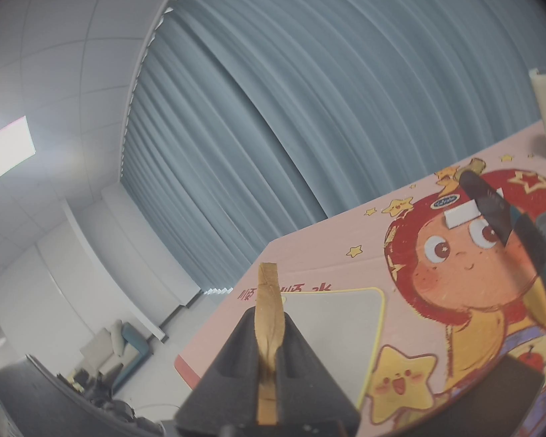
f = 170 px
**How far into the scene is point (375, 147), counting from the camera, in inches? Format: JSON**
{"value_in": 31.1}

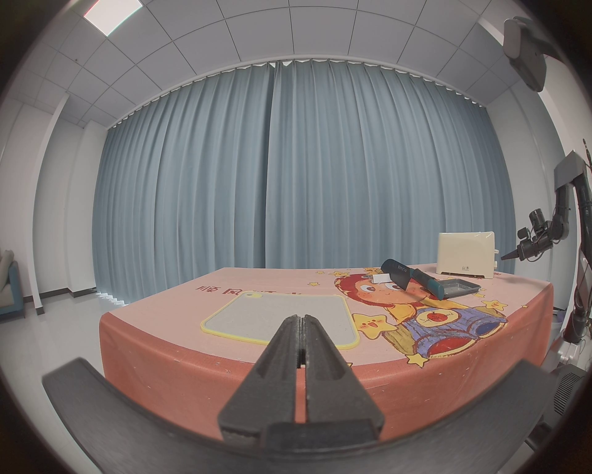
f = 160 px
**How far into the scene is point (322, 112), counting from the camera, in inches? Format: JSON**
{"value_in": 46.7}

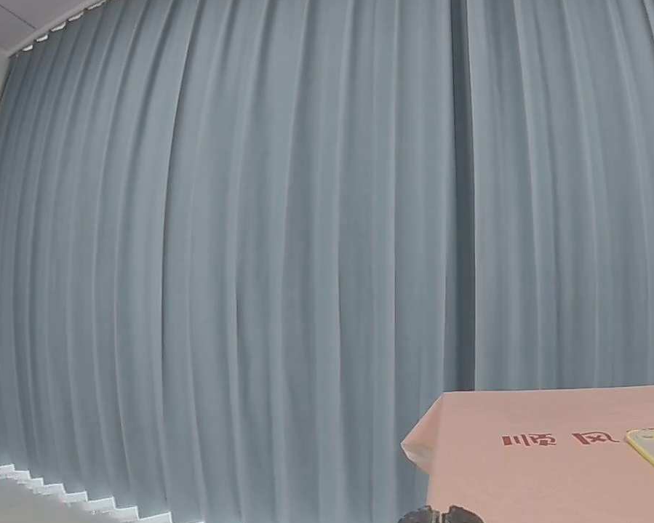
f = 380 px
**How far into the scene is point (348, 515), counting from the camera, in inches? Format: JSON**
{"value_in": 47.1}

